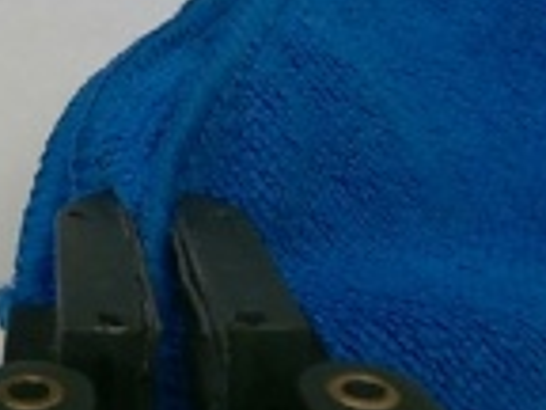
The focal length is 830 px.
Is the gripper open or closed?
Nearly closed, with fabric between its fingers
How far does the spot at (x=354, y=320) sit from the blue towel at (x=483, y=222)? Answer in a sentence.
The vector from the blue towel at (x=483, y=222) to the spot at (x=354, y=320) has a length of 3.1 cm.
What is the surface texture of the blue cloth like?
It has a fuzzy, looped texture with fine ridges.
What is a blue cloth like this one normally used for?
Drying or wiping things
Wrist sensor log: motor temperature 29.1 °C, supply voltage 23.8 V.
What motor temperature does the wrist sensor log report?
29.1 °C
